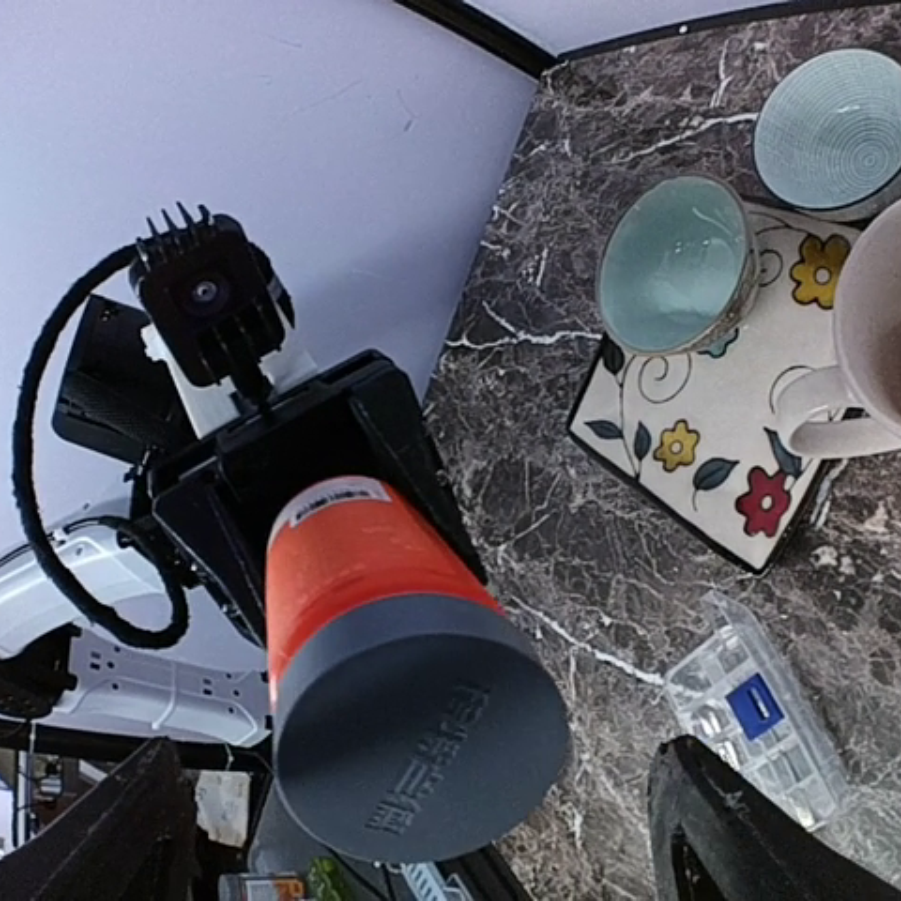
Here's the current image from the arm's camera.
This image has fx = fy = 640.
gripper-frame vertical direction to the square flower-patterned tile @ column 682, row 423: down
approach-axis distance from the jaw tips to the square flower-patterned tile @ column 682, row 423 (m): 0.307
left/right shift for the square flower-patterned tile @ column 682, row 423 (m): right by 0.171
